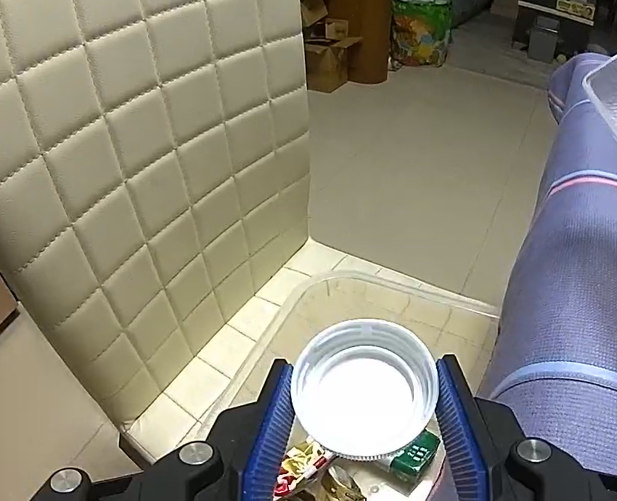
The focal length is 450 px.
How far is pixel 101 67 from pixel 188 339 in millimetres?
321

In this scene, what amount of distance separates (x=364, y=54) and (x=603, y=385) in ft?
7.48

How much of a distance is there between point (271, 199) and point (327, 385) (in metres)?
0.44

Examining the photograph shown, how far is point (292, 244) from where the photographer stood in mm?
638

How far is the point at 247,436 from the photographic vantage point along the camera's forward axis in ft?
0.28

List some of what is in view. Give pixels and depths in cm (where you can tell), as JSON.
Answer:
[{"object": "bin", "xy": [364, 314]}, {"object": "chair", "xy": [110, 125], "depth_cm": 32.8}]

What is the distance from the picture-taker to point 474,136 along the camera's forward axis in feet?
6.01

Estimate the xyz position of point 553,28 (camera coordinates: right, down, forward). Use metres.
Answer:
(1.678, -1.593, 2.520)

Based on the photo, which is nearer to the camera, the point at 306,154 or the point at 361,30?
the point at 306,154

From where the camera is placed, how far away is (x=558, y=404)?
0.14 meters

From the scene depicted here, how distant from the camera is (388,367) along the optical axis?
123 millimetres

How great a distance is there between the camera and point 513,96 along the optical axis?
2191 mm

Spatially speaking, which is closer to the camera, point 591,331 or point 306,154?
point 591,331

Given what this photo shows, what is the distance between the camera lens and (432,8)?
223.0 centimetres

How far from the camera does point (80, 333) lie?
35.1 centimetres

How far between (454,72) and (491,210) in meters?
1.35

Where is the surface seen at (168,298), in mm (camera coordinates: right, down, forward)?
(-149, 50, 455)

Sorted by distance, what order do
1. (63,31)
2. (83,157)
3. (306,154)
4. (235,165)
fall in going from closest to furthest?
1. (63,31)
2. (83,157)
3. (235,165)
4. (306,154)
